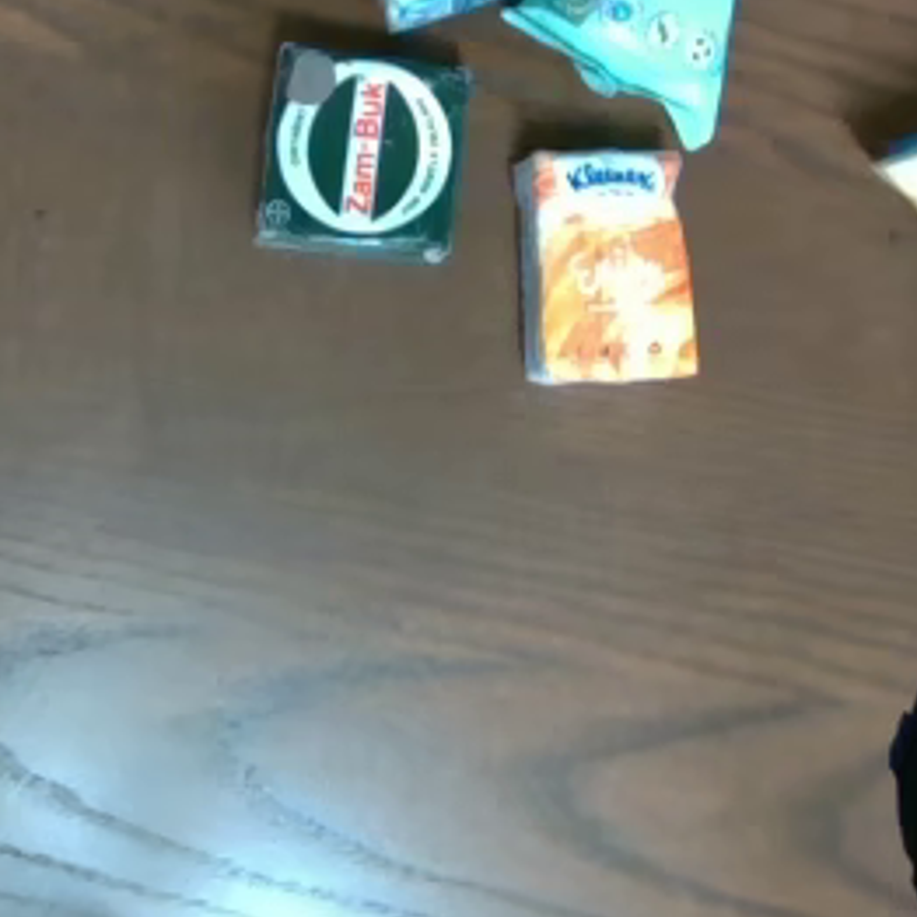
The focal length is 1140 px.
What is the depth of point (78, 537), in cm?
36.9
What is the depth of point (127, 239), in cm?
37.6
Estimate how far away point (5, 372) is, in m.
0.370
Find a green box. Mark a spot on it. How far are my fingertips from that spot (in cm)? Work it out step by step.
Where the fingertips would meet: pixel (327, 740), depth ~ 9.5 cm
Green box: pixel (365, 120), depth ~ 36.2 cm
Forward = object depth - fingertip depth = 36.2 - 9.5 = 26.7 cm
Right of the fingertips ~ 0.9 cm
Down from the fingertips ~ -10.3 cm
Straight-line distance = sqrt(forward**2 + right**2 + down**2) = sqrt(26.7**2 + 0.9**2 + (-10.3)**2) = 28.6 cm
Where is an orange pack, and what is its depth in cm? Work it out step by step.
Pixel: (603, 243)
Edges: (598, 151), (612, 378)
Apparent span = sqrt((612 - 598)**2 + (378 - 151)**2) = 227 px
Real span ~ 7.2 cm
Depth = focal length * real span / apparent span = 1140 * 7.2 / 227 = 36.2 cm
